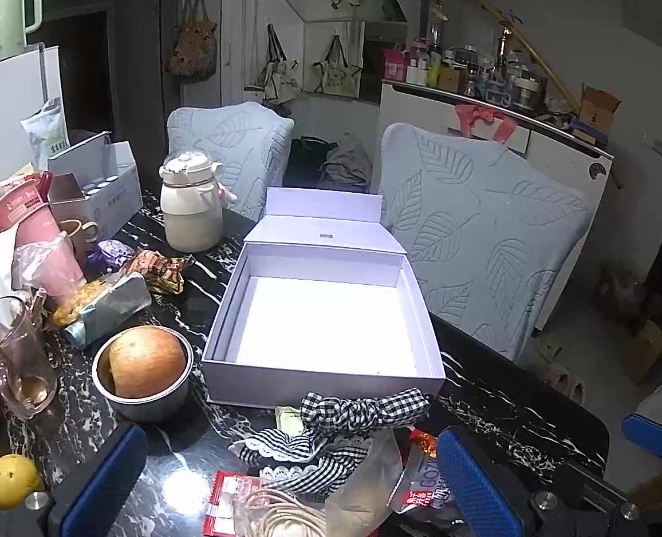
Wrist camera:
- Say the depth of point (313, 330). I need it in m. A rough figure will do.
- 0.41 meters.
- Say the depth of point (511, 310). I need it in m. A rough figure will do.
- 0.61 meters.
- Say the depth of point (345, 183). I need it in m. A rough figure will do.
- 2.13 meters.
